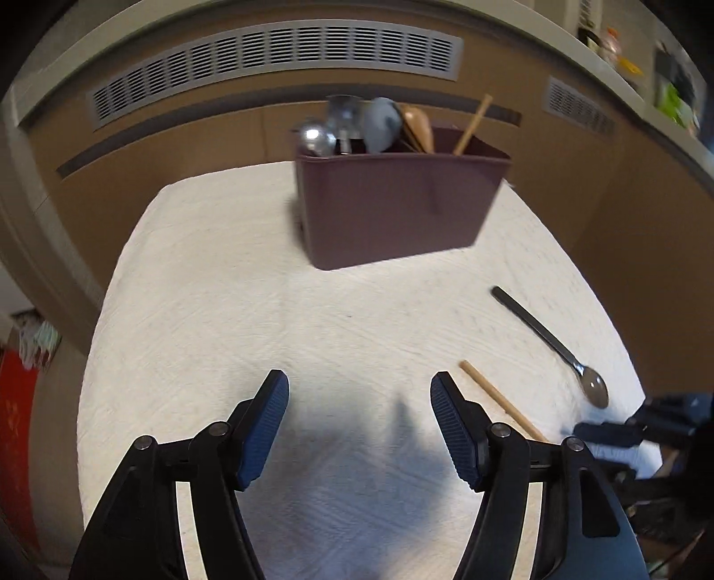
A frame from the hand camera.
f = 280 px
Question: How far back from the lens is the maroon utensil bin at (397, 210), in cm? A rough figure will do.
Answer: Roughly 20 centimetres.

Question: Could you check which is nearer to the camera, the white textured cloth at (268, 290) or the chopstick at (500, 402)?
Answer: The chopstick, by the look of it.

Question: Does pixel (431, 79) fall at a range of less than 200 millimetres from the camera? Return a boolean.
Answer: false

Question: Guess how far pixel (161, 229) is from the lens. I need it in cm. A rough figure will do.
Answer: The camera is 26 centimetres from pixel (161, 229).

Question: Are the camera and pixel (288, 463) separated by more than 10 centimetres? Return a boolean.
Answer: true

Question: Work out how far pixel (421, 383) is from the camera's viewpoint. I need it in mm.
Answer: 178 millimetres or so.

